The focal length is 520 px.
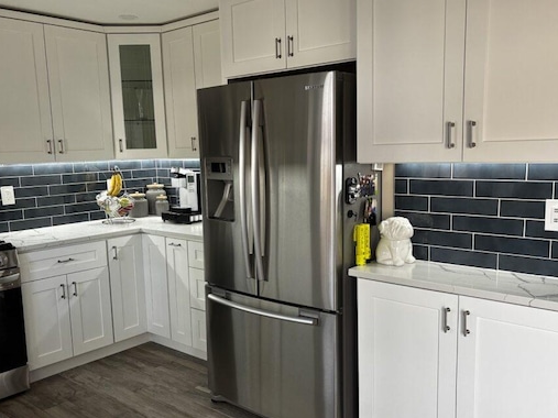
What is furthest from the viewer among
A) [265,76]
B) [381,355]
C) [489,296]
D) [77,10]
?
[77,10]

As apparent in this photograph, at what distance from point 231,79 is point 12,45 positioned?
1541mm

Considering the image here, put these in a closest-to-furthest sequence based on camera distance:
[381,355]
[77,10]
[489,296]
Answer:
[489,296] → [381,355] → [77,10]

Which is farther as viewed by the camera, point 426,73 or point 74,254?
point 74,254

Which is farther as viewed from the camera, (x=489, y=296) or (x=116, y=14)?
(x=116, y=14)

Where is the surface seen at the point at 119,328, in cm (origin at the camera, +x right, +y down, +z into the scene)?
(-115, 86, 369)

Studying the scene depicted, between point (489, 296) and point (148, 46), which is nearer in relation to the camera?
point (489, 296)

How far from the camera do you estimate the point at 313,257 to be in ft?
7.81

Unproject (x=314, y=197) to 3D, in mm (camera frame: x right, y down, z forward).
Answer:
(159, -52, 2335)

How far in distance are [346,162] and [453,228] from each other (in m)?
0.63

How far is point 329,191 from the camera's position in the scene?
7.53 ft

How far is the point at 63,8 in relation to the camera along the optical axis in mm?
3462

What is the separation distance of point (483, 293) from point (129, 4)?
2.83 m

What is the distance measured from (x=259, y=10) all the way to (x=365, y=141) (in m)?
1.02

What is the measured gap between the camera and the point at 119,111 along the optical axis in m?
4.01

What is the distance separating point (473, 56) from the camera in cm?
202

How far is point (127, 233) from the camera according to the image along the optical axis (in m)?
3.70

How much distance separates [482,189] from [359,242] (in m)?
0.61

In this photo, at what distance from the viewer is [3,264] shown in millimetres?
3034

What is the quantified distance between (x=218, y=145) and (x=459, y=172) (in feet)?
4.00

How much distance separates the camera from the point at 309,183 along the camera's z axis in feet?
7.70

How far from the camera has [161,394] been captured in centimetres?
312

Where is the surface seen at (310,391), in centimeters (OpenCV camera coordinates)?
(15, 88, 246)
